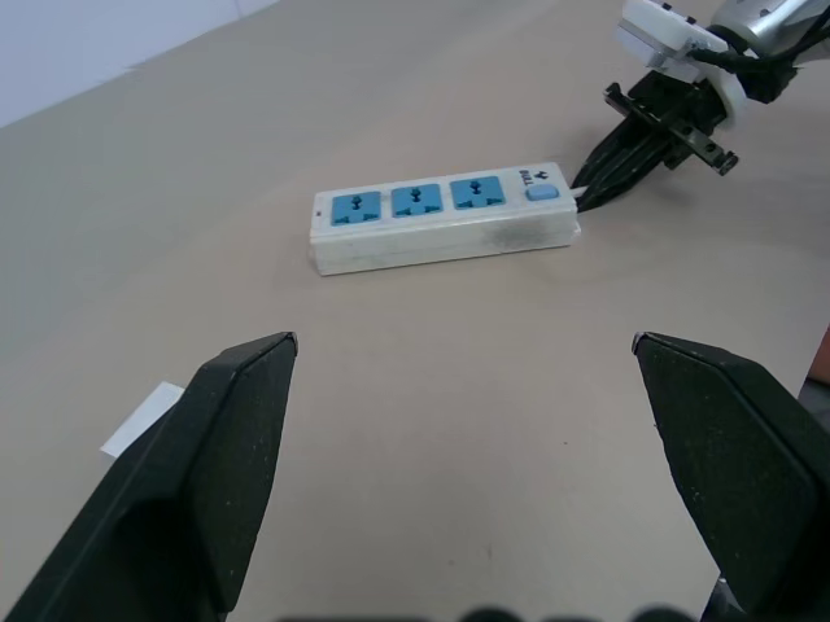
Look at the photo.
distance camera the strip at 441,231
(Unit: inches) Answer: Somewhere near 13 in.
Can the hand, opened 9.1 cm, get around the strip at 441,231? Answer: Yes
